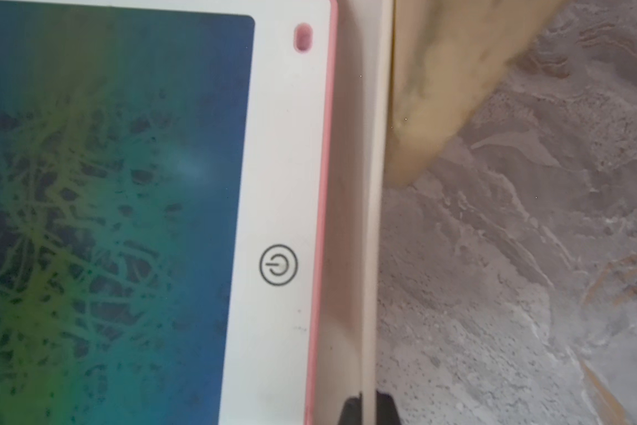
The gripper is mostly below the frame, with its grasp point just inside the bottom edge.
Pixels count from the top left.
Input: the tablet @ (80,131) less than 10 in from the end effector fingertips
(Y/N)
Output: Y
